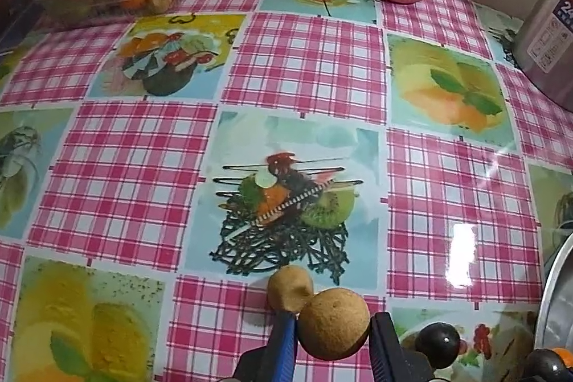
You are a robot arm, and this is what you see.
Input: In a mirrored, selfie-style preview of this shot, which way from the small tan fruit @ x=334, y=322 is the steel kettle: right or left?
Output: left
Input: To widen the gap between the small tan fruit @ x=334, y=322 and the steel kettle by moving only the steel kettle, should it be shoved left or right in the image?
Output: right
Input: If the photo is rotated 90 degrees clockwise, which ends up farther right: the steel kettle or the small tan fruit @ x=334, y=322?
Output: the steel kettle
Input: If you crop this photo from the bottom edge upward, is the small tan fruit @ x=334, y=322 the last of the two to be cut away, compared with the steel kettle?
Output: no
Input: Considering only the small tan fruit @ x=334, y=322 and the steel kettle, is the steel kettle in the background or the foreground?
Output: the background
